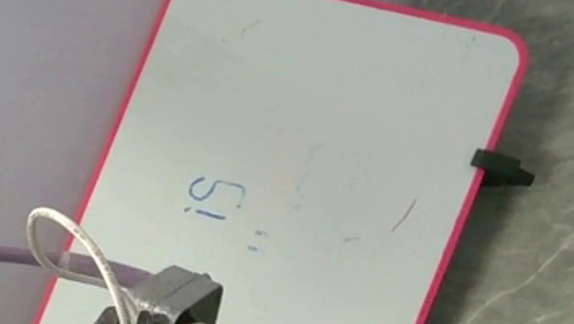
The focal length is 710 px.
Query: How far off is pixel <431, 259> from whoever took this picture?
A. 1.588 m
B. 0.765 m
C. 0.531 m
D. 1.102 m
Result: C.
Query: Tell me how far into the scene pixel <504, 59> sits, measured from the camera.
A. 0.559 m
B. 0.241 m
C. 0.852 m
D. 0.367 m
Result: A.
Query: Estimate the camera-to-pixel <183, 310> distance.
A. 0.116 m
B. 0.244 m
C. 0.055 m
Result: B.
